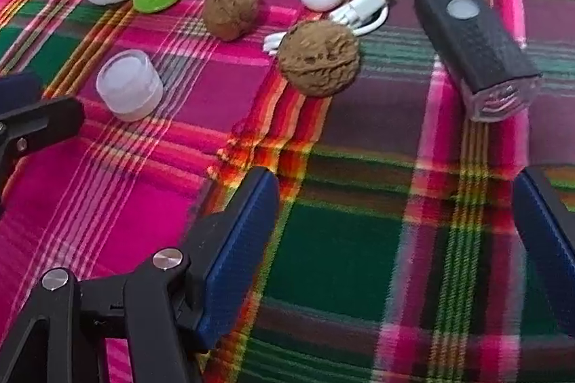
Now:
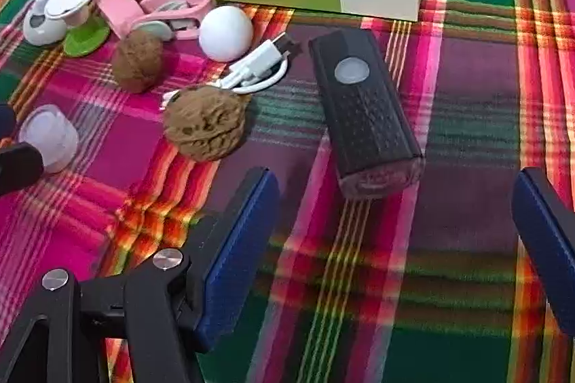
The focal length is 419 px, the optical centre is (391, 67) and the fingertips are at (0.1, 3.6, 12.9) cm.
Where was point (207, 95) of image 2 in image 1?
[328, 27]
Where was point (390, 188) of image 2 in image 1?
[509, 108]
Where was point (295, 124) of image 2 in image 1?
[403, 62]
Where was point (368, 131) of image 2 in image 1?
[493, 54]
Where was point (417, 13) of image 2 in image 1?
out of view
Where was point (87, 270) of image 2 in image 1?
[185, 215]
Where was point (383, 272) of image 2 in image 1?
[510, 185]
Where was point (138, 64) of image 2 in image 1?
[236, 7]
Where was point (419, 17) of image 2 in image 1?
out of view
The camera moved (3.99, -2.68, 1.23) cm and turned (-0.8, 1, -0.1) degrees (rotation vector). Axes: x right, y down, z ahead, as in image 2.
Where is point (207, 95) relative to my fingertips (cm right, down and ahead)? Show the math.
Match in image 1: (328, 27)
Lens distortion: too large to triangulate
Depth ≈ 13.8 cm
Right of the camera ≈ -6.5 cm
Down from the camera ≈ 1.0 cm
Offset = (right, down, depth) - fingertips = (-6.5, 1.0, 13.8) - (0.1, 3.6, 12.9) = (-6.6, -2.6, 0.9) cm
Would the fingertips close on that exact spot? no
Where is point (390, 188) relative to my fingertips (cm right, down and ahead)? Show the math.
Match in image 1: (509, 108)
Lens distortion: small
Without the rotation = (509, 108) rotated by (0.8, -1, 0.1) degrees = (501, 102)
Parallax in x = 501 - 390 = 111 px
Pixels from centre = 501 - 391 = 110 px
Depth = (focal length * move right - pixels from centre * move ahead) / parallax = (419 * 3.99 - 110 * 1.23) / 111 = (1671.81 - 135.3) / 111 = 1536.51 / 111 = 13.8 cm
Right of the camera = (x - centre x) * depth / focal length = (390 - 391) * 13.8 / 419 = 0.0 cm
Down from the camera = (y - centre y) * depth / focal length = (188 - 67) * 13.8 / 419 = 4.0 cm
Offset = (right, down, depth) - fingertips = (0.0, 4.0, 13.8) - (0.1, 3.6, 12.9) = (-0.1, 0.4, 0.9) cm
Would the fingertips close on that exact spot? maybe
